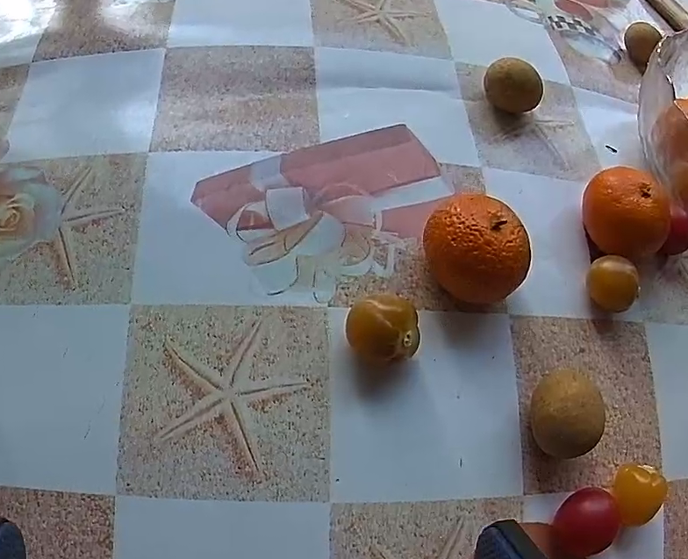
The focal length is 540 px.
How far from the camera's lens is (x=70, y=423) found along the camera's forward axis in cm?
15.1

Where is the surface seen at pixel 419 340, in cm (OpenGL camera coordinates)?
(2.4, -1.9, -17.0)

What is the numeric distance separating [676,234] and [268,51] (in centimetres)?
19.4

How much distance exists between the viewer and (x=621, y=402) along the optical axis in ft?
0.60

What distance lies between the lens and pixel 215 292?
0.583ft

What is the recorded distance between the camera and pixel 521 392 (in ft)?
0.59

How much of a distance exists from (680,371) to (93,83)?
278 millimetres

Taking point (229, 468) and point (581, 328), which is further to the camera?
point (581, 328)

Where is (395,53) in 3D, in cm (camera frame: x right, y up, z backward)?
(2.7, 10.6, -24.0)

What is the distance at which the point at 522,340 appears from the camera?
0.19 metres

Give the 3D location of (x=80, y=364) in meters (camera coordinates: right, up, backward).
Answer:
(-0.086, -0.026, -0.160)

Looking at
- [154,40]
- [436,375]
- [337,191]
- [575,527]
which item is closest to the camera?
[575,527]

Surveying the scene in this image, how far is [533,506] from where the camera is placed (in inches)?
6.42

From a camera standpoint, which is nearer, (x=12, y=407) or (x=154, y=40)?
(x=12, y=407)

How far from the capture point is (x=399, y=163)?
0.21 m

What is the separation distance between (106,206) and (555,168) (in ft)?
0.61

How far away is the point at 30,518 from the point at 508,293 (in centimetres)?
17.3

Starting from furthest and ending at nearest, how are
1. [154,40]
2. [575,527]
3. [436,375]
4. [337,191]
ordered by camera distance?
[154,40] > [337,191] > [436,375] > [575,527]

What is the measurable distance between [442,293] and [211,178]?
94mm

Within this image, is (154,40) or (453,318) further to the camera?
(154,40)

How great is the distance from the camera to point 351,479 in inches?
6.23

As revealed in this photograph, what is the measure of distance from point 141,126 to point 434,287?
130 millimetres

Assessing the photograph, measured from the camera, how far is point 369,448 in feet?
0.54
